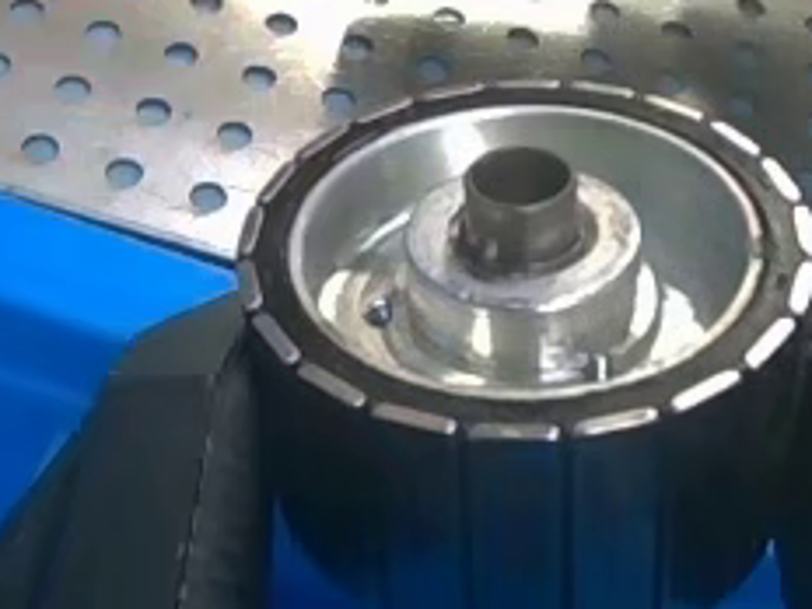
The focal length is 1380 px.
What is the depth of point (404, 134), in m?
0.10
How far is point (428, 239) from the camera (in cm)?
8.9
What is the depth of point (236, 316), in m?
0.09
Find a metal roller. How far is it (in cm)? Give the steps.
Position in the image: (526, 295)
Edge pixels: (264, 371), (799, 371)
Apparent size = 799 − 264 = 535 px
Actual size ≈ 3.2 cm
Distance from the camera = focal length × actual size ÷ apparent size = 1380 × 3.2 ÷ 535 = 8.3 cm
